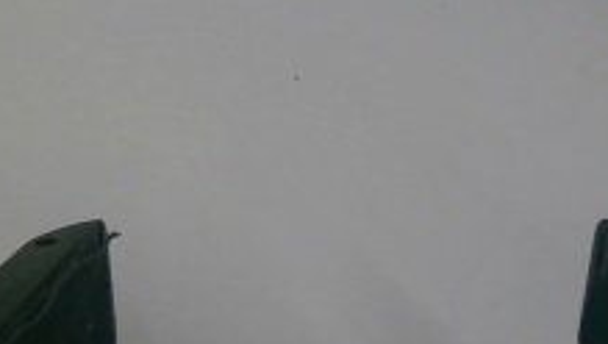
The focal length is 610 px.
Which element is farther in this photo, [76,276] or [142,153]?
[142,153]

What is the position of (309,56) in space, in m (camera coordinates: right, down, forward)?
(0.002, -0.043, 0.231)

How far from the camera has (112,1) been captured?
21.7cm

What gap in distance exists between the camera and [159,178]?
0.167m

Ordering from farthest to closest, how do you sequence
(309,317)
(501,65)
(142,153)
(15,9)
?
(501,65), (15,9), (142,153), (309,317)

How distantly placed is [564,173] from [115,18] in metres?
0.174

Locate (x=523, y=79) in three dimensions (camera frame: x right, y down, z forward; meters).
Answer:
(0.097, -0.041, 0.272)

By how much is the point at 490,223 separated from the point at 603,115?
112 mm

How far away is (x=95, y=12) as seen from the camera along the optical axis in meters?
0.210

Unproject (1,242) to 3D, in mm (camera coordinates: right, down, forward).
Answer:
(-70, 16, 138)

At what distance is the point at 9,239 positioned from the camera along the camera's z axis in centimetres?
13.9

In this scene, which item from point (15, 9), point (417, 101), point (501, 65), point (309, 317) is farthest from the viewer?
point (501, 65)

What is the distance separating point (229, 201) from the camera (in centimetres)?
16.9

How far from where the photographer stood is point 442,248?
0.182 metres

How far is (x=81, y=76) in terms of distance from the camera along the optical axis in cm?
18.5

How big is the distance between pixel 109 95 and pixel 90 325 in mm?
114

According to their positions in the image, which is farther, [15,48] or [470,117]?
[470,117]

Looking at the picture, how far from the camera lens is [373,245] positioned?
0.571 ft

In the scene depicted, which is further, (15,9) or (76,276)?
(15,9)

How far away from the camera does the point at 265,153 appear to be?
187 mm

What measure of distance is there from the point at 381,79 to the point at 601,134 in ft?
0.332

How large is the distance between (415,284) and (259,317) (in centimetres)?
4.8

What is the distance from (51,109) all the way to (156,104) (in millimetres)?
31
